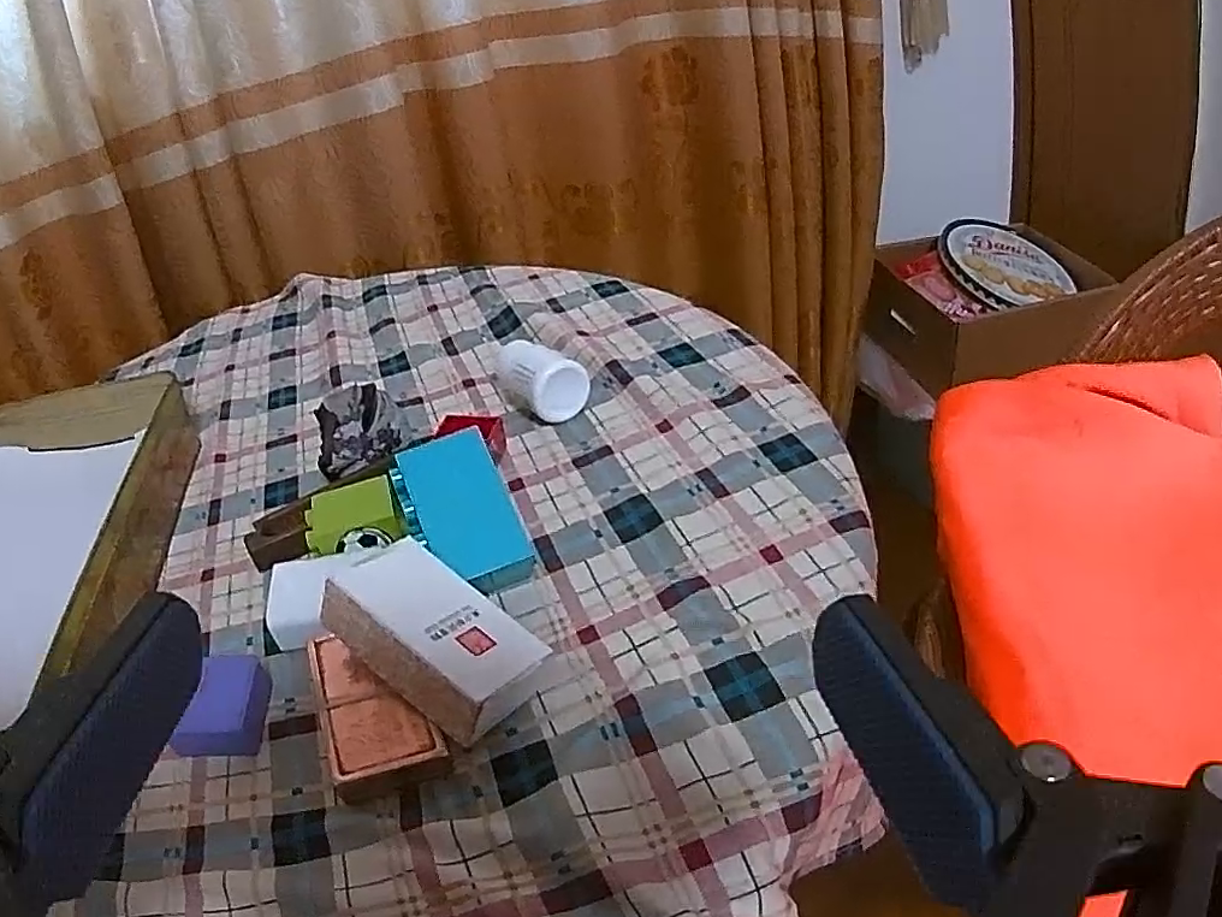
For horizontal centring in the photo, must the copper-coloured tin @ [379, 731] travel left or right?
right
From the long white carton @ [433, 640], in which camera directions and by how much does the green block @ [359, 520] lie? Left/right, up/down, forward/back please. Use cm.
4.0 cm left; 2.7 cm up; 7.8 cm forward
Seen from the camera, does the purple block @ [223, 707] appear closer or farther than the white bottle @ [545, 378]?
closer
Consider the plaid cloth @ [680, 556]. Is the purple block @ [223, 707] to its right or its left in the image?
left
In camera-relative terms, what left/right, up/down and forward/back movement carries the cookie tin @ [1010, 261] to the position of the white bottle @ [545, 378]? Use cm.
76.7 cm left; 18.9 cm down; 56.1 cm back
